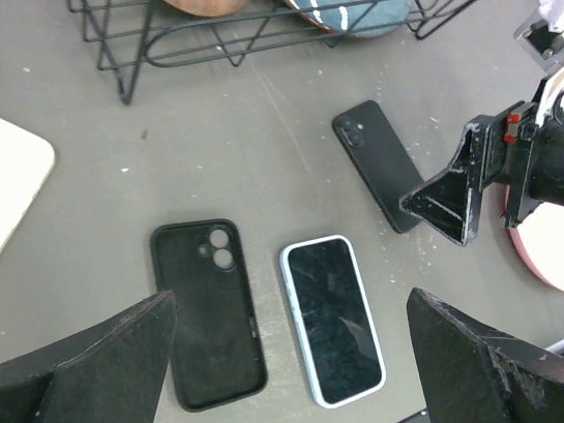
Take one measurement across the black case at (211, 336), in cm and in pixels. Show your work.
Actual size ≈ 15.2 cm
Edges: (189, 223), (225, 402)
Size in pixels = √((225 − 189)² + (402 − 223)²) = 183 px
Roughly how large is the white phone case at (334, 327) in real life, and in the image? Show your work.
Actual size ≈ 15.3 cm
Edges: (313, 239), (353, 400)
Size in pixels = √((353 − 313)² + (400 − 239)²) = 166 px
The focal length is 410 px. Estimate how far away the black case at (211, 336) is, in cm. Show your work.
Depth = focal length × actual size / size in pixels = 410 × 15.2 / 183 = 34.1 cm
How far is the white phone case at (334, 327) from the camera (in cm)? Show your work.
Depth = focal length × actual size / size in pixels = 410 × 15.3 / 166 = 37.8 cm
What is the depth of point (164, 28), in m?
0.37
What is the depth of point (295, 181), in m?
0.40
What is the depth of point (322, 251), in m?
0.39
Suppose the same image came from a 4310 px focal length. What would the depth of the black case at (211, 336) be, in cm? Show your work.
Depth = focal length × actual size / size in pixels = 4310 × 15.2 / 183 = 358.0 cm
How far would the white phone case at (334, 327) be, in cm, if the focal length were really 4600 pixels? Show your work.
Depth = focal length × actual size / size in pixels = 4600 × 15.3 / 166 = 424.0 cm
